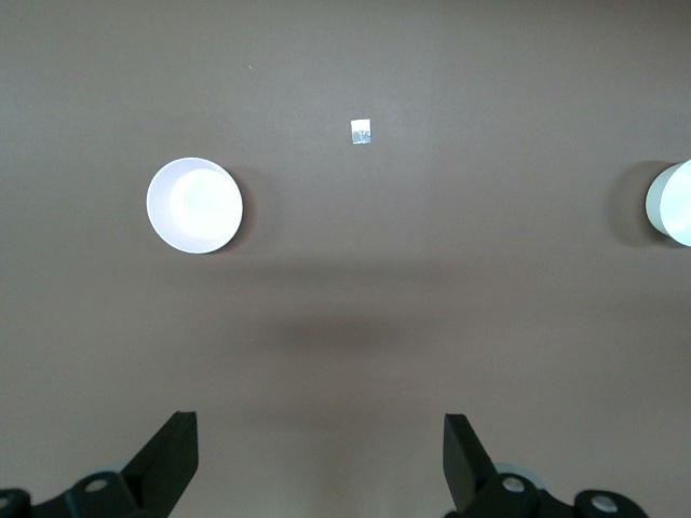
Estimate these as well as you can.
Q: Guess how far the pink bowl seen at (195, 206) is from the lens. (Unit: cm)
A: 56.2 centimeters
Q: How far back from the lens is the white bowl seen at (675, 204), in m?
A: 0.543 meters
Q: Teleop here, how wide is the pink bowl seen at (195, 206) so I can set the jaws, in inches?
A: 4.9 inches
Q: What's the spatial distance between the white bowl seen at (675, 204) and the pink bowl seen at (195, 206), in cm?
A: 63.3 centimeters
